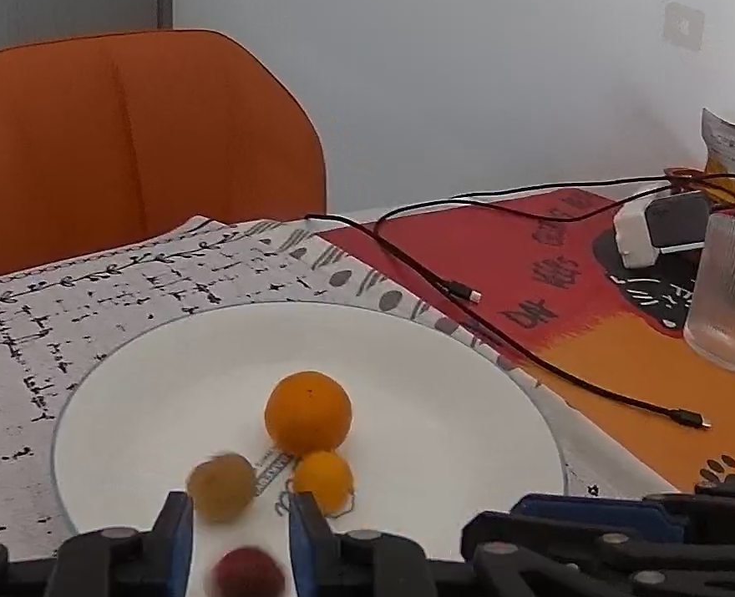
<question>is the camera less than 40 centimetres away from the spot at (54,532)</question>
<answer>Yes</answer>
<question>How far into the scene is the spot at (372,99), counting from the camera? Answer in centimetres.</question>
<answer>112.0 centimetres</answer>
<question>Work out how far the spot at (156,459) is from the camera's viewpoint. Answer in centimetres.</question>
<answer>24.5 centimetres</answer>
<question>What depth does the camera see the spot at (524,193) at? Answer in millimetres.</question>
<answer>732 millimetres</answer>
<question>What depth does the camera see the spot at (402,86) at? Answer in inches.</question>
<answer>41.5 inches</answer>
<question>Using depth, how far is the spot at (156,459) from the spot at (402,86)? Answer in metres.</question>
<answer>0.934 metres</answer>
